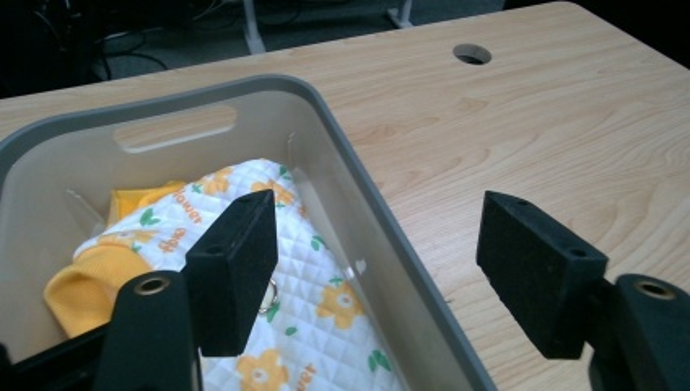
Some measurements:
Can you tell how far the quilted garment located at column 321, row 300 is from the camera, in centimeters? Leave out the unit. 21.0
Camera distance of the plain yellow ribbed cuff located at column 87, row 285, in centimeters? Leave out the unit. 19.8
Estimate the true distance between the point at column 20, row 48 and the plain yellow ribbed cuff located at column 87, row 285. Give it in centimeters. Leave out the unit. 128.5
Between the point at column 187, row 132 and the point at column 285, row 46, how much farther out is the latter, in centimeters? Leave out the unit. 136.7
